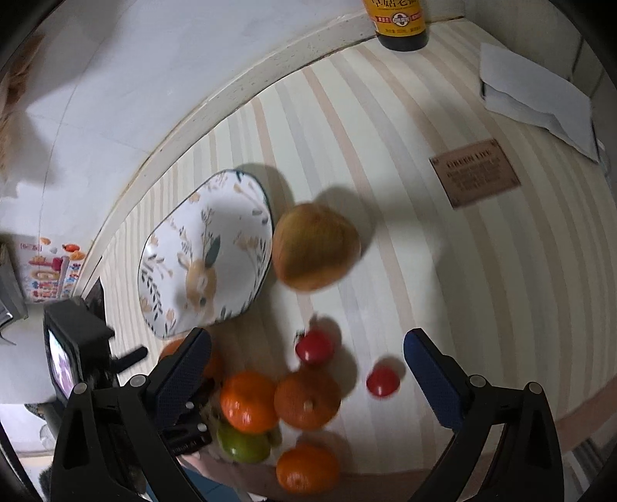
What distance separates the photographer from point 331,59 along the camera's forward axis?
0.731 ft

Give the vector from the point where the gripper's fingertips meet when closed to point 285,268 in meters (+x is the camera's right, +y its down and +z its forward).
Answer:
(-0.016, -0.032, 0.029)

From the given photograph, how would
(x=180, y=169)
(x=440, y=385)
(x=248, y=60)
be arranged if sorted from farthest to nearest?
(x=180, y=169)
(x=248, y=60)
(x=440, y=385)

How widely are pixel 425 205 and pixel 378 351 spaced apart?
125mm

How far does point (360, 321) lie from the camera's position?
0.189 metres

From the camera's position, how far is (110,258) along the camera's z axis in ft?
1.533

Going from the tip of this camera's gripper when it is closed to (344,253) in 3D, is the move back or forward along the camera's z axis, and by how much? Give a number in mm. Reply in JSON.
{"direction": "forward", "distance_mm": 26}

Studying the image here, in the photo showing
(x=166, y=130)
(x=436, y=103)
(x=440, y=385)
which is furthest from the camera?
(x=166, y=130)

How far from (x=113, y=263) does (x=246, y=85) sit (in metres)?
0.510

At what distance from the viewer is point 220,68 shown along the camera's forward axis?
0.719 feet

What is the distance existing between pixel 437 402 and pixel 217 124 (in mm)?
401

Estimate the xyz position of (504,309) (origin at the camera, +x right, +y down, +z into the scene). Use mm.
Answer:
(154, 37, 136)

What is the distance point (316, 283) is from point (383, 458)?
0.185 meters

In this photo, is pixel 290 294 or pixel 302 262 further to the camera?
pixel 290 294

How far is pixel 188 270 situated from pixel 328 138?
0.231 metres

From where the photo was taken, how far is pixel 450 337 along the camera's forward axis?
155mm

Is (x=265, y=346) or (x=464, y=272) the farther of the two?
(x=265, y=346)

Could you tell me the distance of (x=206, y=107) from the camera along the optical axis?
0.871 ft

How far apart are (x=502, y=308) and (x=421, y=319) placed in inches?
2.78

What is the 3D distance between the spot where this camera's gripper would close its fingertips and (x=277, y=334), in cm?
10.4

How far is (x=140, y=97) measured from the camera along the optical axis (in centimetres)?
20.4

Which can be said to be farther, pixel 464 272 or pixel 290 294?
pixel 290 294

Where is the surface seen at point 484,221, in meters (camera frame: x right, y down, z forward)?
(0.141, -0.032, 0.149)

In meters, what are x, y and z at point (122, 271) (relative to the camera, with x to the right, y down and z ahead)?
(-0.415, 0.021, 0.417)

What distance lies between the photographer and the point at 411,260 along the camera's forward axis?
17.5 centimetres

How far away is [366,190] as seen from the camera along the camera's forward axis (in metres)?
0.196

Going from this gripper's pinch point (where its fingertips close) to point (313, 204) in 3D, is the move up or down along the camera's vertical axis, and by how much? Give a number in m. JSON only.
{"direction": "up", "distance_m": 0.077}
